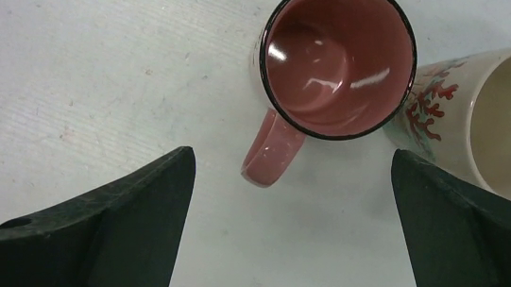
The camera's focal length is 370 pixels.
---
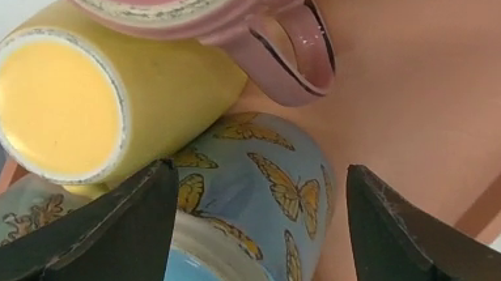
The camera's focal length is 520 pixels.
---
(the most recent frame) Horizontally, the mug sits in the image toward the left.
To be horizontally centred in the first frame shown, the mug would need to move left.
